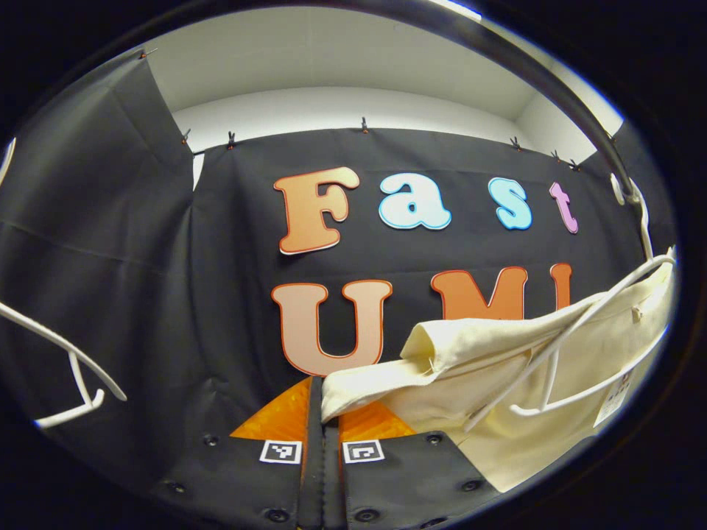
the surface at [498, 315] camera distance: 24.1 inches
the surface at [476, 143] depth from viewpoint: 34.8 inches
farther target (the surface at [310, 332], the surface at [334, 138]): the surface at [334, 138]
